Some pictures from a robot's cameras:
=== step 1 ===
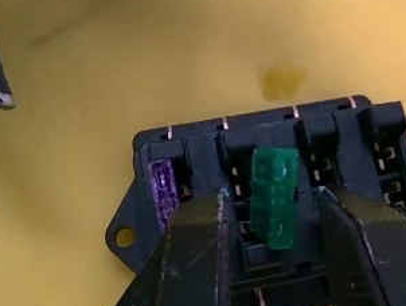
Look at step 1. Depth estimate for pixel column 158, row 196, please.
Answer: The photo places pixel column 158, row 196 at a depth of 0.120 meters.
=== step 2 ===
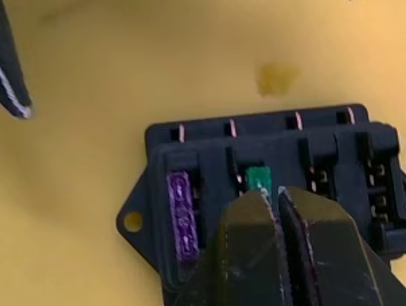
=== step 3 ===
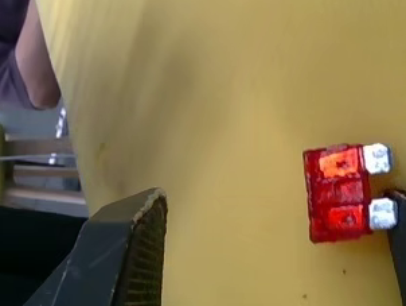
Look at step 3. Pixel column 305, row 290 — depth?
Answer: The photo places pixel column 305, row 290 at a depth of 0.111 meters.
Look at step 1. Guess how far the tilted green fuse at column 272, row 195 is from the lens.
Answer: The tilted green fuse at column 272, row 195 lies at roughly 0.108 meters from the camera.
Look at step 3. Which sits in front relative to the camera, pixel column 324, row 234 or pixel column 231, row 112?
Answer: Looking at pixel column 324, row 234 and pixel column 231, row 112, what sits nearer the lens is pixel column 324, row 234.
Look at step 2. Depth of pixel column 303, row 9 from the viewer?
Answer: The distance between the lens and pixel column 303, row 9 is 0.162 meters.
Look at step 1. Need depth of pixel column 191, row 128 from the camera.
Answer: The distance between the lens and pixel column 191, row 128 is 0.133 meters.
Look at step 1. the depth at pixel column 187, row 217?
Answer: In camera coordinates, pixel column 187, row 217 has a depth of 0.083 meters.
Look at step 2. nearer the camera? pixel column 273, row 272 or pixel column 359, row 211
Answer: Pixel column 273, row 272 and pixel column 359, row 211 differ in depth, and the closer of them is pixel column 273, row 272.
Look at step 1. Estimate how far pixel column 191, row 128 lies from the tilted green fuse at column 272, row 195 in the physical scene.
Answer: The tilted green fuse at column 272, row 195 and pixel column 191, row 128 are 0.034 meters apart.
